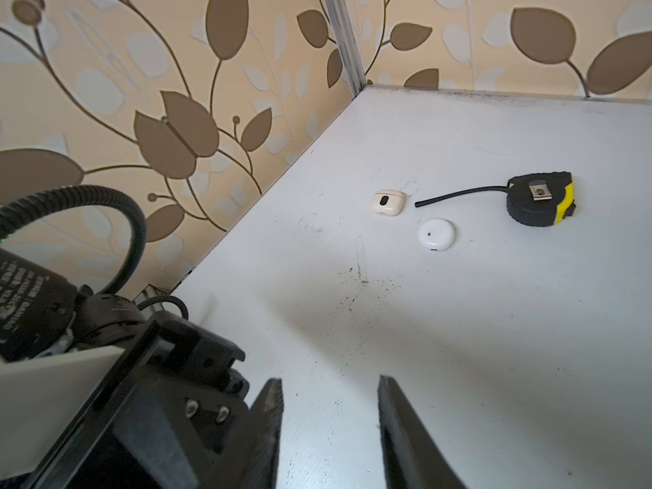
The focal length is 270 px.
Operator: Estimate the camera's range to the spot at pixel <514, 48>. Don't use digits.
Robot: Forty-eight centimetres
Operator: please estimate depth for the spot at pixel <388, 113>
Don't use digits.
Robot: Sixty-three centimetres
Operator: I'd like the distance from the camera to the spot at pixel <340, 109>. Don't use digits.
Robot: Eighty centimetres
Operator: Determine whether the spot at pixel <606, 400> is positioned at a distance of less than 15 centimetres from the camera. Write 1 for yes and 0 for no.
Robot: 0
Operator: What is the depth value of the spot at pixel <475, 24>? Don't use digits.
Robot: Fifty centimetres
Operator: Kindly provide the distance between the spot at pixel <388, 113> and the spot at pixel <340, 109>. Don't use digits.
Robot: Twenty-one centimetres
Operator: Tell me the distance from the viewpoint to the spot at pixel <308, 130>. Don't use digits.
Robot: Seventy-five centimetres
